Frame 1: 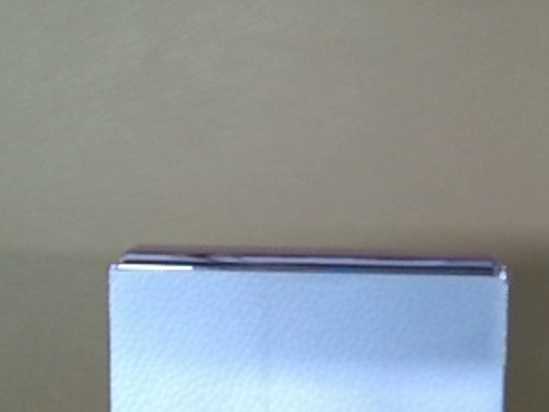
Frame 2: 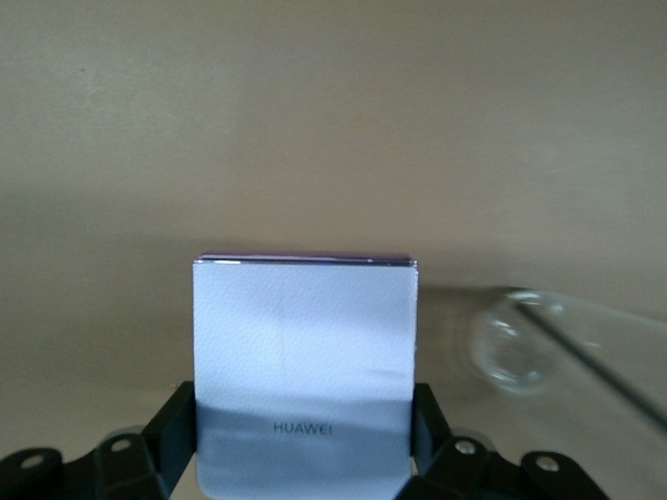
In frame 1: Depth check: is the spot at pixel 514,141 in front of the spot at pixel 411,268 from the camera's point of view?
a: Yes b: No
b: No
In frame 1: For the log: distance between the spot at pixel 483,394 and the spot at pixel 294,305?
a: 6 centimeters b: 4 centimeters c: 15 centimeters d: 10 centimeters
b: 4 centimeters
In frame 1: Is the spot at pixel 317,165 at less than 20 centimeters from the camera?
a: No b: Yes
a: No
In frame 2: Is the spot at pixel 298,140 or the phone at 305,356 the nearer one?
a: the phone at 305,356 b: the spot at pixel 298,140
a: the phone at 305,356
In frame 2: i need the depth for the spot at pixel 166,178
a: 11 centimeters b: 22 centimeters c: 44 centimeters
b: 22 centimeters
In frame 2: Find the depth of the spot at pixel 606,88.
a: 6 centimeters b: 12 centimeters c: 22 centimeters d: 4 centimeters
c: 22 centimeters
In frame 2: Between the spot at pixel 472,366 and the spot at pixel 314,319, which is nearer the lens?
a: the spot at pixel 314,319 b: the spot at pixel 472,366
a: the spot at pixel 314,319
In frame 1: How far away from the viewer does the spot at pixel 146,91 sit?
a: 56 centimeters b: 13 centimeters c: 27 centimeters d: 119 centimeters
c: 27 centimeters
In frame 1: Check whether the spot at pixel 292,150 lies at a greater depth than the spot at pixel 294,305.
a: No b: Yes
b: Yes
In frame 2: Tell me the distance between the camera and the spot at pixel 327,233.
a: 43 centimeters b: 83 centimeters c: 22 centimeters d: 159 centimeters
c: 22 centimeters
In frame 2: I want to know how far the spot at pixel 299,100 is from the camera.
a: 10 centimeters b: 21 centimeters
b: 21 centimeters
